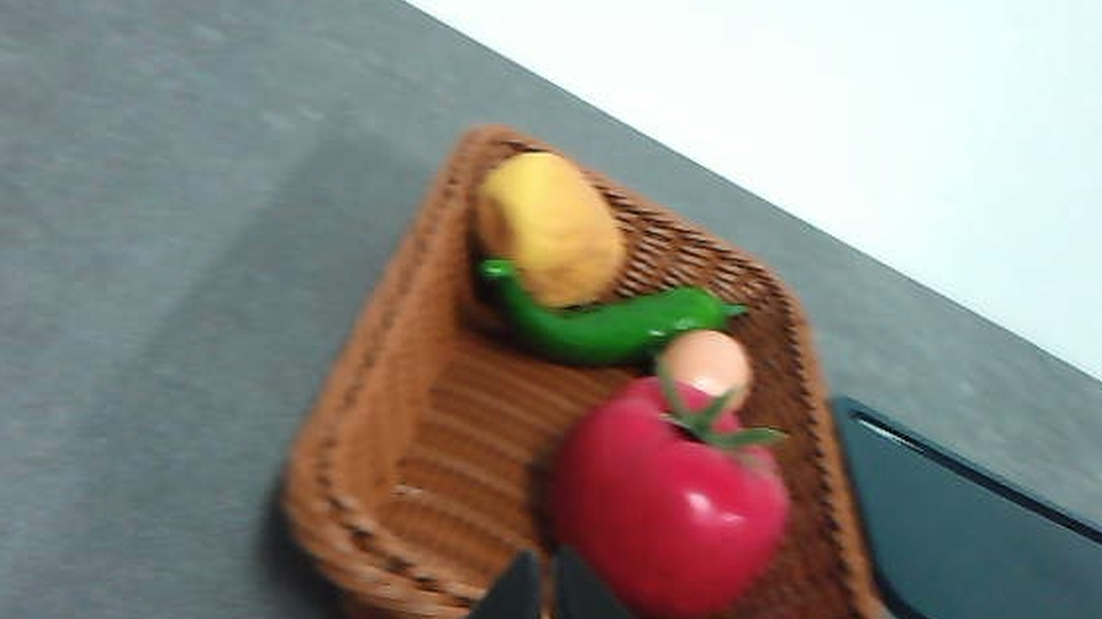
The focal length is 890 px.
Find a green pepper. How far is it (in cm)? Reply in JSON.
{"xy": [621, 332], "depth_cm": 41.2}
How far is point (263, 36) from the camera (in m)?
0.529
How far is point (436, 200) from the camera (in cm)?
36.0
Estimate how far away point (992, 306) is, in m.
0.823
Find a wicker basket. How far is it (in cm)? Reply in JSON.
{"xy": [424, 444], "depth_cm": 33.4}
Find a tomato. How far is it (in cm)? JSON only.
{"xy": [675, 517], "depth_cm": 27.6}
